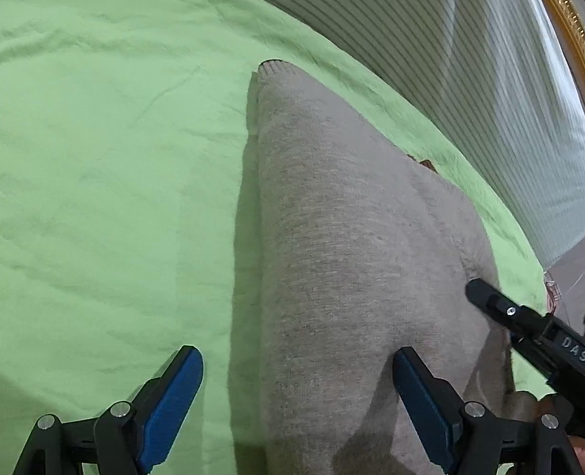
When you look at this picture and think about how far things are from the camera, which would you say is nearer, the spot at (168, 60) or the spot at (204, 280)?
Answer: That would be the spot at (204, 280).
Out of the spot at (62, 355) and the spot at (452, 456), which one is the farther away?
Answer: The spot at (62, 355) is deeper.
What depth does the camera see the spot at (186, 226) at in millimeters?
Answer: The camera is 131 millimetres from the spot at (186, 226).
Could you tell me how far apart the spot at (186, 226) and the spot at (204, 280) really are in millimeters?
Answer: Straight line: 27 millimetres.
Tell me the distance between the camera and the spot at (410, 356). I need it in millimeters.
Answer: Around 98 millimetres.
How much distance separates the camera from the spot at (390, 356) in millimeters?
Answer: The spot at (390, 356) sits about 106 millimetres away.
